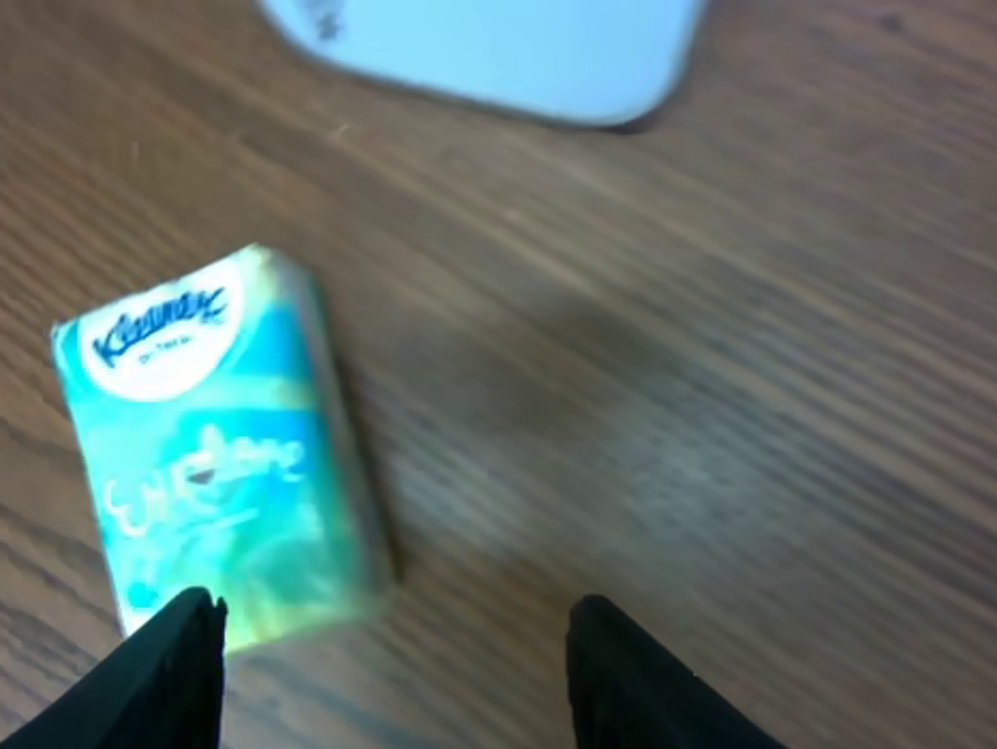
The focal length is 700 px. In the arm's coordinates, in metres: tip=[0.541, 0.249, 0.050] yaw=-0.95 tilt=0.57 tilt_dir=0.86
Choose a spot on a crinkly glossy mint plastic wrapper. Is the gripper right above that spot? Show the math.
Crinkly glossy mint plastic wrapper: pixel (236, 508)
Going straight down, the gripper lands at: (450, 568)
Offset right in the image ≈ -0.038 m
Offset up in the image ≈ 0.014 m
Image right, in the arm's axes = (cos(yaw), sin(yaw)) = (cos(-0.95), sin(-0.95)) = (0.582, -0.813)
Image up, in the arm's axes = (-sin(yaw), cos(yaw)) = (0.813, 0.582)
Move = offset right × image right + offset up × image up = -0.038 × (0.582, -0.813) + 0.014 × (0.813, 0.582) = (-0.011, 0.039) m
New position = tip + move = (0.541, 0.249) + (-0.011, 0.039) = (0.530, 0.288) m
Distance to move = √((-0.011)² + 0.039²) = 0.041 m
Lined up (within 0.02 m)? 0.041 ≥ 0.02, so no
